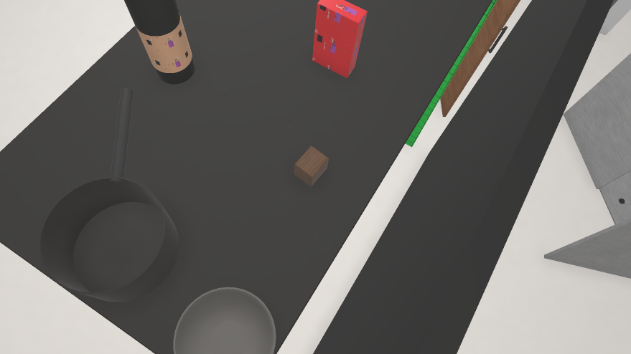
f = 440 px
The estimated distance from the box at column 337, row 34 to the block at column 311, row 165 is 0.284m.
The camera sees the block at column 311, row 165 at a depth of 0.860m.
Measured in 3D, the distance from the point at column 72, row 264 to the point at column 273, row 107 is 0.502m.
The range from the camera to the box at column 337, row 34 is 0.906m.
